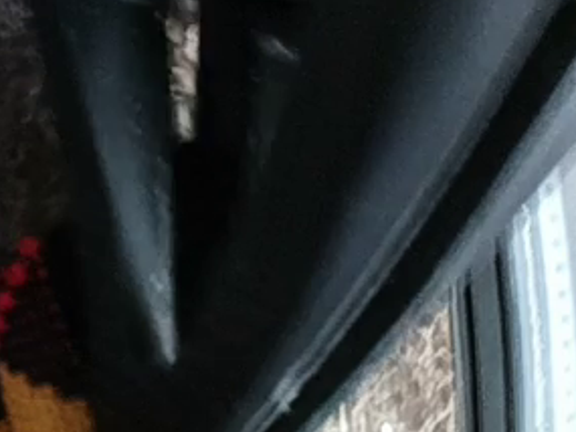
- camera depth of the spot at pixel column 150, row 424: 8 cm
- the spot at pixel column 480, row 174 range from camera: 7 cm
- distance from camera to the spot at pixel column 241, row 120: 9 cm
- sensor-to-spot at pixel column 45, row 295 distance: 8 cm
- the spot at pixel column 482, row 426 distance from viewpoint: 22 cm
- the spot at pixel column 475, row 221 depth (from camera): 7 cm
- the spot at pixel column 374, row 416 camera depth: 17 cm
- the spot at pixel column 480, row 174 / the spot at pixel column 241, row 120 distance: 4 cm
